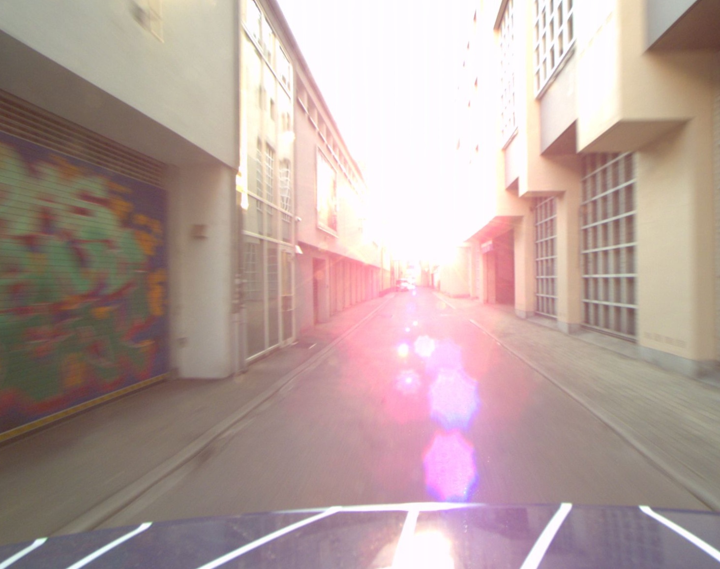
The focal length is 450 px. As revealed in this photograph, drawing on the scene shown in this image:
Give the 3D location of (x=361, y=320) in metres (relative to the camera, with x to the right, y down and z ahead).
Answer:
(0.24, 1.50, 18.53)

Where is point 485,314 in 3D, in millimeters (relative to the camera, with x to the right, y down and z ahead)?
(5506, 1268, 18679)

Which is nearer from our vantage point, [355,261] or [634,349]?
[634,349]

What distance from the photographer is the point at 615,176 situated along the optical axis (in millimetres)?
8734

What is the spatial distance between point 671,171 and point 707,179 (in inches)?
25.0

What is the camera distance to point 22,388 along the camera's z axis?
488 cm

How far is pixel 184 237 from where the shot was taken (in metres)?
7.44

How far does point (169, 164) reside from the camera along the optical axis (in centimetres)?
682

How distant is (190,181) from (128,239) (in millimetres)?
1421

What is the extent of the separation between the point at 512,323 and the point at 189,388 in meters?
10.6

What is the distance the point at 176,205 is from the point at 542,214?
11370mm

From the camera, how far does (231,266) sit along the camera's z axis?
295 inches

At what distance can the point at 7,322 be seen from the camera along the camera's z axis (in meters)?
4.74

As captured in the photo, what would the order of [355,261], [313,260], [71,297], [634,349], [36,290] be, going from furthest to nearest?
[355,261]
[313,260]
[634,349]
[71,297]
[36,290]

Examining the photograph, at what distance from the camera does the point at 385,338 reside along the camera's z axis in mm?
13228

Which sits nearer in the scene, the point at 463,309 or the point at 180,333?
the point at 180,333

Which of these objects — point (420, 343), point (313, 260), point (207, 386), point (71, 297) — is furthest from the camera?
point (313, 260)

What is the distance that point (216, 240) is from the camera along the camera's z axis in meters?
7.31

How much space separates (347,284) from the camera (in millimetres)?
25296

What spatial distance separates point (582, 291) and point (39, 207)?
10.5 m

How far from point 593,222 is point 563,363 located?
12.9 feet

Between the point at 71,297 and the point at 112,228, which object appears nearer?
the point at 71,297

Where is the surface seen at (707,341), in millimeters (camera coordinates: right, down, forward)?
(4794, 788, 5577)
